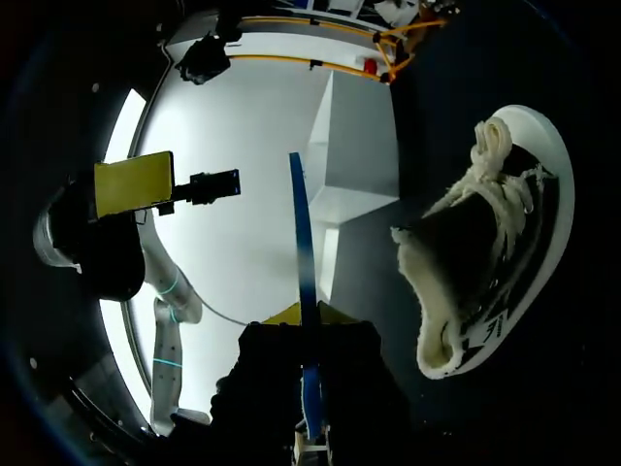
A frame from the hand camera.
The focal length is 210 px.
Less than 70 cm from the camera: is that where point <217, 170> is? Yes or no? no
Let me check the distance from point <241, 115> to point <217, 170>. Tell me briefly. It comes to 54 cm.
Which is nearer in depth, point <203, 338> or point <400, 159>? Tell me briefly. That would be point <400, 159>.
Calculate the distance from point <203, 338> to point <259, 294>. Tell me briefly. approx 71 cm
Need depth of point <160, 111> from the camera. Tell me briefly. It's 143 cm away.
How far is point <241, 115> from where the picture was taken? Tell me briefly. Roughly 151 cm from the viewpoint.
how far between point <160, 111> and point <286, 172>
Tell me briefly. Somewhere around 161 cm.
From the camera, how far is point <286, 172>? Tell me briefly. It's about 156 cm away.
